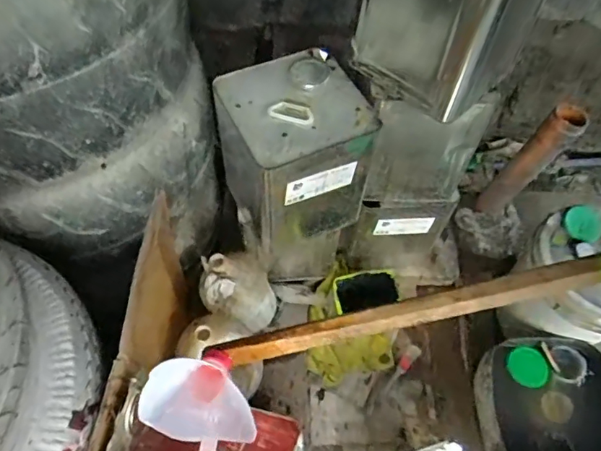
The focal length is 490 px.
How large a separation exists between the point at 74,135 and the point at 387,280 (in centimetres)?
82.6

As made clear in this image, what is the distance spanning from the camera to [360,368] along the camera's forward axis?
1278 millimetres

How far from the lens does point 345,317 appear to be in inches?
24.04

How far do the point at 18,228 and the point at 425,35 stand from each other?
32.76 inches

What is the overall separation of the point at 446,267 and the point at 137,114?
95.5cm

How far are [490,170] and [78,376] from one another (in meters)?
1.543

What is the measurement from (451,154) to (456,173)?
7.6 cm

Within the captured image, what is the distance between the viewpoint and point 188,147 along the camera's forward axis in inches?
40.22

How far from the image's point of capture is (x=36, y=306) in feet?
2.364

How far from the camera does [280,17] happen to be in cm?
151.3

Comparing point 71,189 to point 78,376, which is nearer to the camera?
point 78,376

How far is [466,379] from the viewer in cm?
129.1

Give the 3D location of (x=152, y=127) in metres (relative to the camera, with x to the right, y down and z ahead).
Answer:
(-0.276, -0.182, 0.905)

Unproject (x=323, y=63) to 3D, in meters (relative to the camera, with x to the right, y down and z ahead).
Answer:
(0.045, -0.313, 0.939)

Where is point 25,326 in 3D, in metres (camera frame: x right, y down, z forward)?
(-0.392, 0.144, 0.695)

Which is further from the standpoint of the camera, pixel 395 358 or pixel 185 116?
pixel 395 358

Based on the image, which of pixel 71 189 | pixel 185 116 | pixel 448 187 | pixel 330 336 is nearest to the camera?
pixel 330 336

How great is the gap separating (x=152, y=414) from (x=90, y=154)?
1.562ft

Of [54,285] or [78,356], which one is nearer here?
[78,356]

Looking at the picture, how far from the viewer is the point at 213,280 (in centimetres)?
102.0

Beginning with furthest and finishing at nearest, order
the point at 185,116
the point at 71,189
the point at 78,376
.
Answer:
1. the point at 185,116
2. the point at 71,189
3. the point at 78,376

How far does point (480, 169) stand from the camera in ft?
5.801

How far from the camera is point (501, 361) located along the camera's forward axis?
119.6 centimetres
